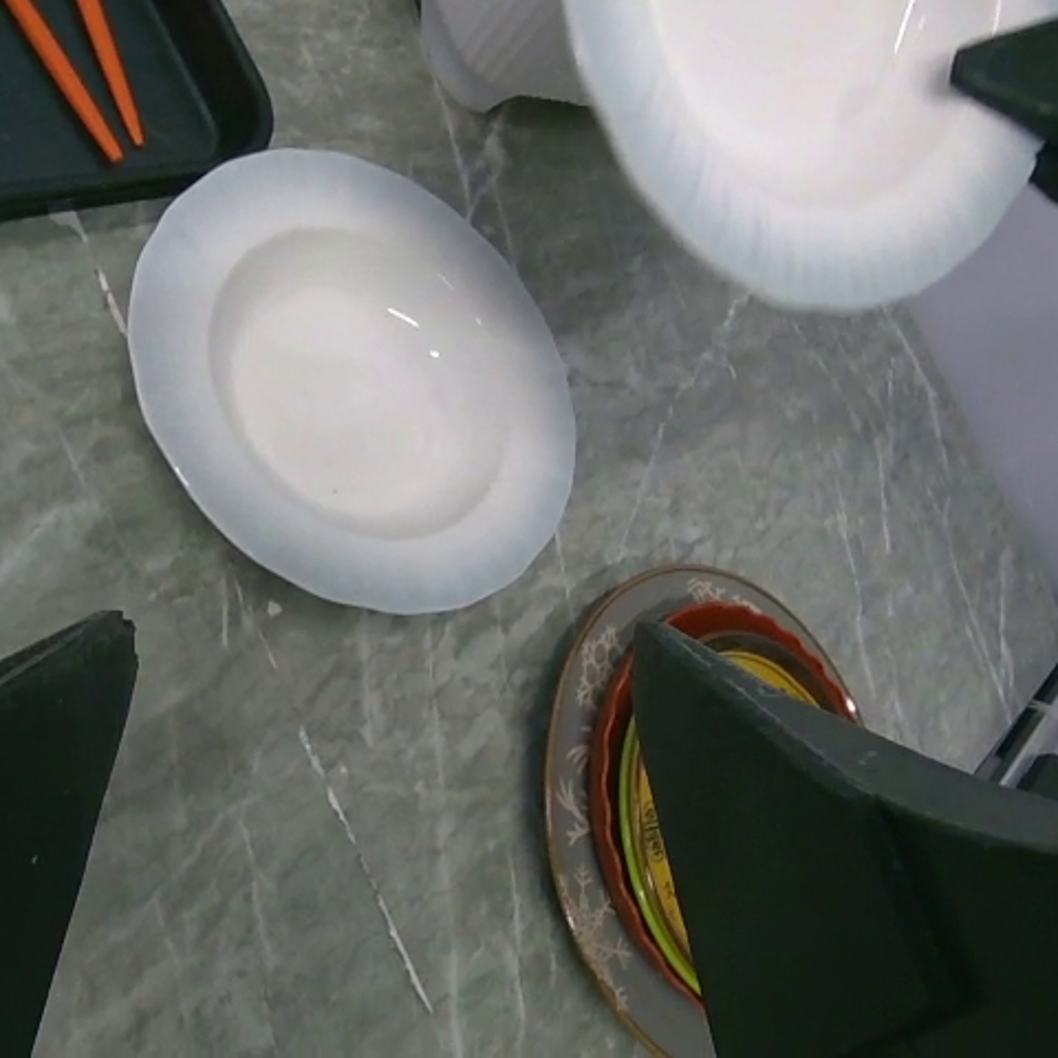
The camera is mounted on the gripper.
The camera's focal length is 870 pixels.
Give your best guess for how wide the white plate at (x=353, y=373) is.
0.178 m
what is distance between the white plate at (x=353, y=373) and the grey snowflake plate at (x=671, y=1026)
0.273 m
